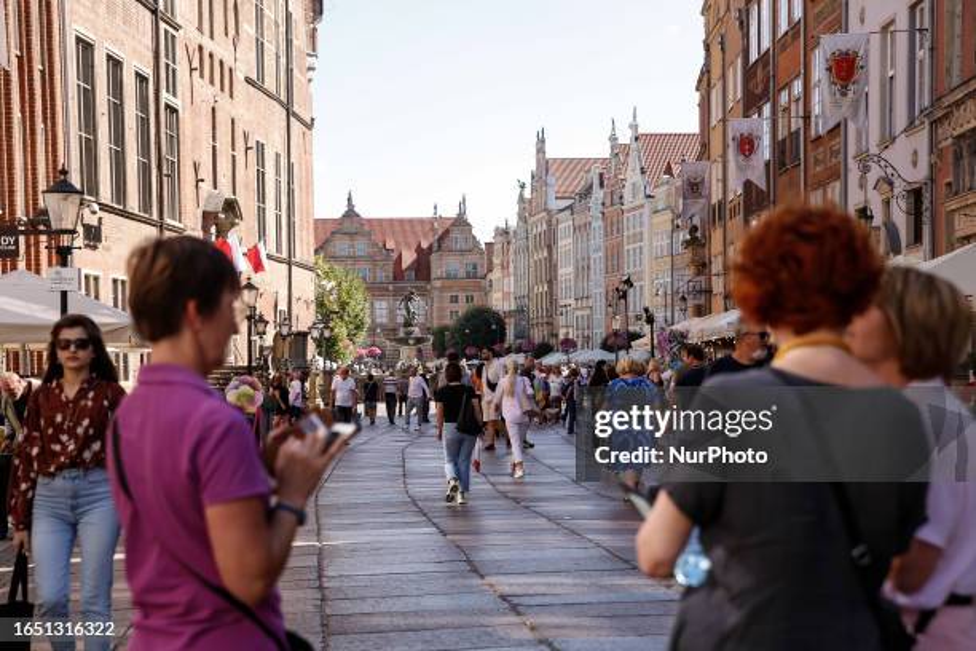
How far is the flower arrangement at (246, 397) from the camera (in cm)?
1132.0
